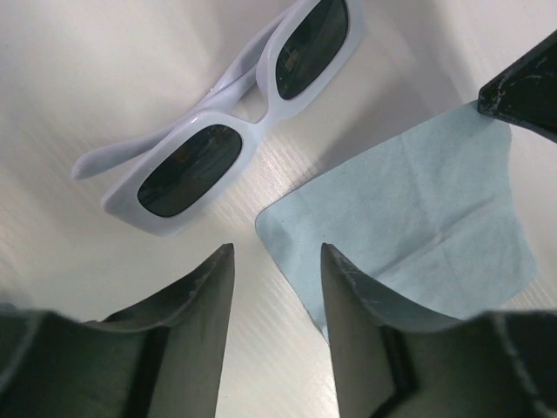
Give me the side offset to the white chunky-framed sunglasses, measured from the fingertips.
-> 1.7 centimeters to the left.
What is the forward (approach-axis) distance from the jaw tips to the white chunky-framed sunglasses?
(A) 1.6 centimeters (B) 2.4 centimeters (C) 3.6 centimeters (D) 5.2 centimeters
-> C
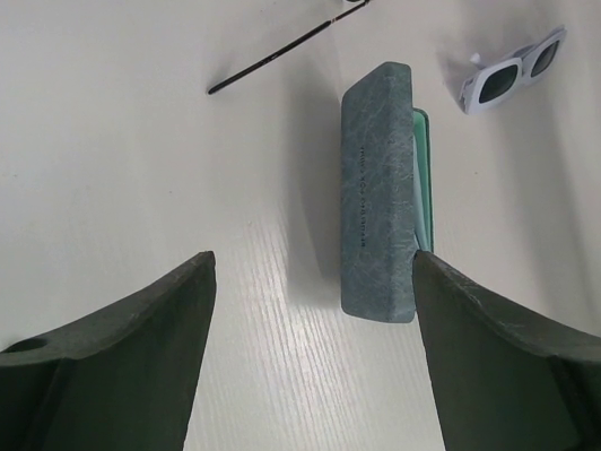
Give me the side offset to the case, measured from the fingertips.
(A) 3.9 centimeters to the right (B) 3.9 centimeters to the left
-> A
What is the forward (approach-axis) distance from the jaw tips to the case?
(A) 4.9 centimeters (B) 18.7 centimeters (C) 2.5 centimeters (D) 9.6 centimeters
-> D
